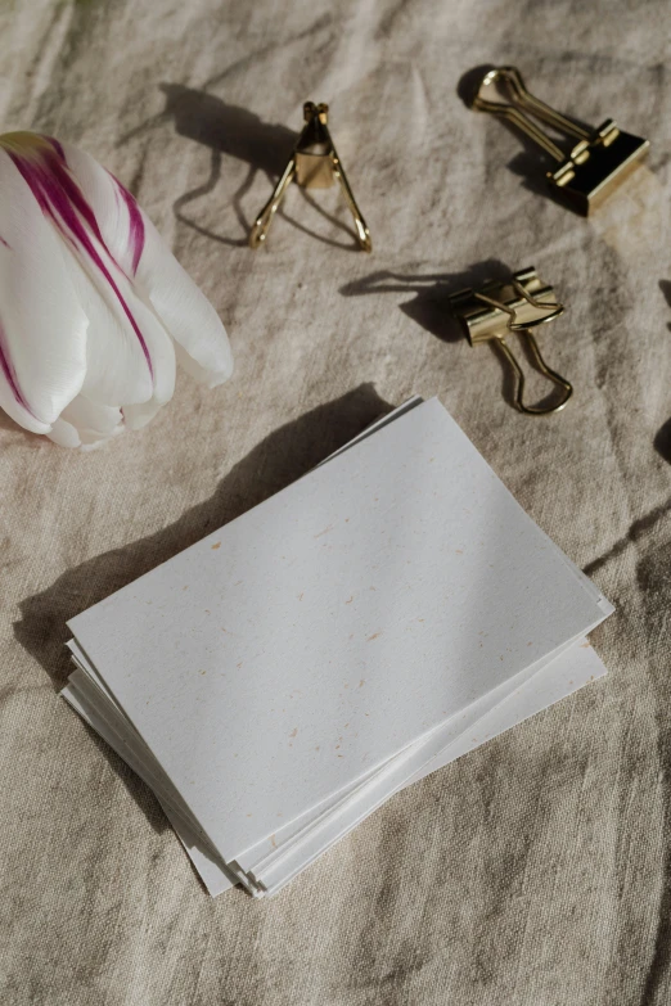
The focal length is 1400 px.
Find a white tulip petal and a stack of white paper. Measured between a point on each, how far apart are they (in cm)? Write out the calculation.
White tulip petal: at (156, 270), depth ≈ 24.0 cm
Stack of white paper: at (333, 649), depth ≈ 24.2 cm
Gap in the image plane ≈ 7.2 cm
Depth gap = 24.2 - 24.0 = 0.2 cm
Total distance = sqrt(gap in the image plane^2 + depth gap^2) = sqrt(7.2^2 + 0.2^2) = 7.2 cm
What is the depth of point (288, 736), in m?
0.238
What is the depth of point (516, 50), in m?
0.298
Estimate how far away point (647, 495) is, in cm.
26.7
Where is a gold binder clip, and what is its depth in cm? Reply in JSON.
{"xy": [585, 156], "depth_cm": 28.6}
